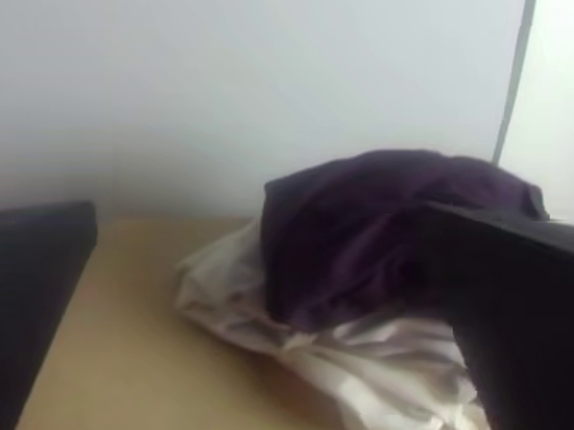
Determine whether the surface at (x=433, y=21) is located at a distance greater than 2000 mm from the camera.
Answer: no
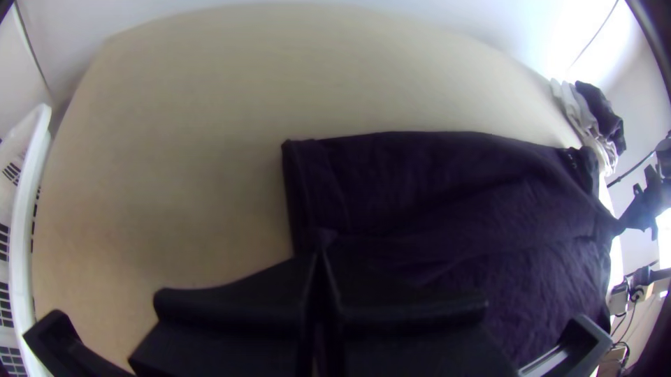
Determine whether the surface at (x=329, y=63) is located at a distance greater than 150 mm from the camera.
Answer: yes
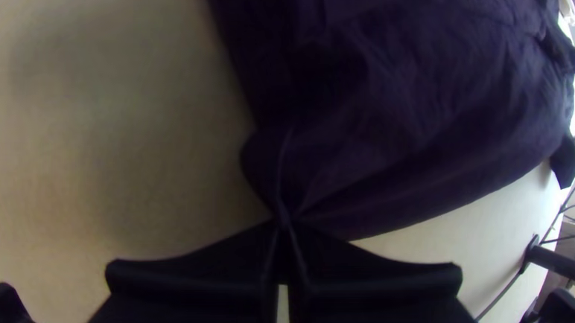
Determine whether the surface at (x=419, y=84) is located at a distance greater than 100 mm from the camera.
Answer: yes
